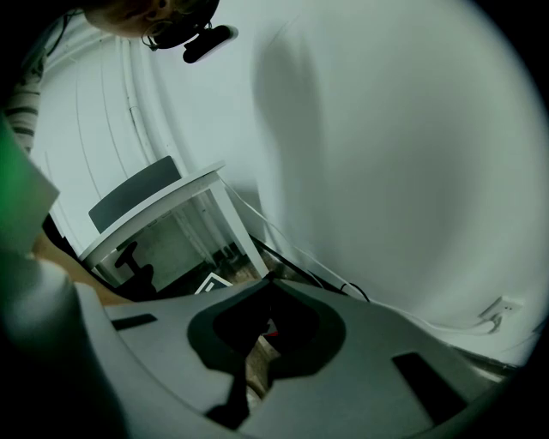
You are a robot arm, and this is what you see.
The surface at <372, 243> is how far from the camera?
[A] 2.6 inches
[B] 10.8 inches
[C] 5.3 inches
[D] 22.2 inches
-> [B]
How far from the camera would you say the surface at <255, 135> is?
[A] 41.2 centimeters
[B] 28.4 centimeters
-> [A]
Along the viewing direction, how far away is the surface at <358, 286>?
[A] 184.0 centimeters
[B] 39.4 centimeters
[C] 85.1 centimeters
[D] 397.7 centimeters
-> [B]
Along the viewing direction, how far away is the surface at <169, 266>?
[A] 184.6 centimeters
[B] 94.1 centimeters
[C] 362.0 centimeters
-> [B]
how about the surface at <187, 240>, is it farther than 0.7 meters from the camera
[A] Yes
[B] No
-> [A]
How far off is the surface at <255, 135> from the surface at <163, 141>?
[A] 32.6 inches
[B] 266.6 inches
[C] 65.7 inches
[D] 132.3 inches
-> [A]
